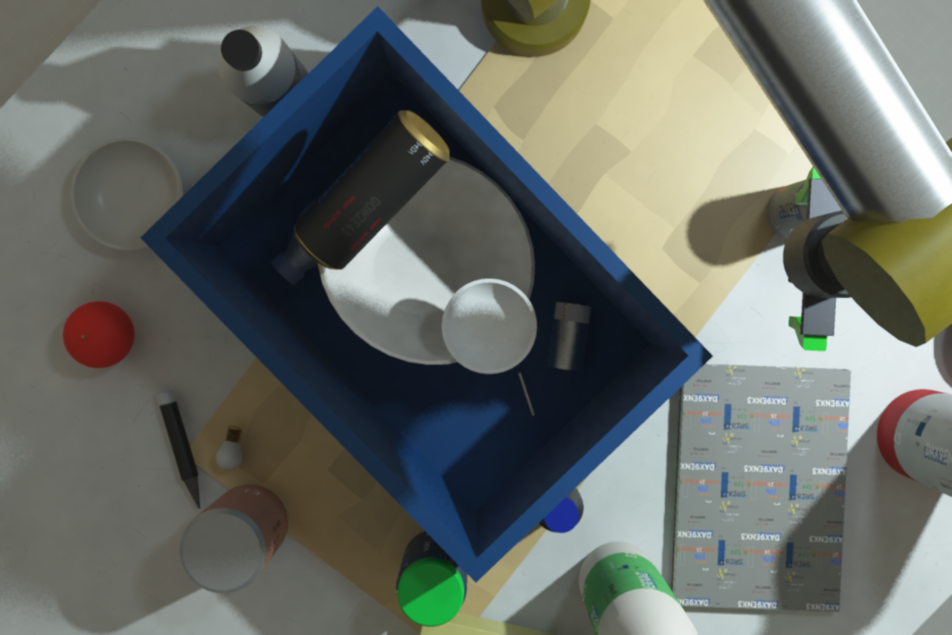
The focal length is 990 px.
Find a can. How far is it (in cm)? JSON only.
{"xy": [233, 538], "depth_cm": 84.5}
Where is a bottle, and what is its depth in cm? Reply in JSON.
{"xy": [258, 67], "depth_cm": 79.8}
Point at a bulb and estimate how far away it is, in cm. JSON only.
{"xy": [230, 450], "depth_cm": 93.2}
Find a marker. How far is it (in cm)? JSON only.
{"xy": [179, 442], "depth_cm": 93.9}
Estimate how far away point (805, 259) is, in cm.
65.7
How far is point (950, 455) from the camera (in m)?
0.806
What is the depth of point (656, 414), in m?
0.955
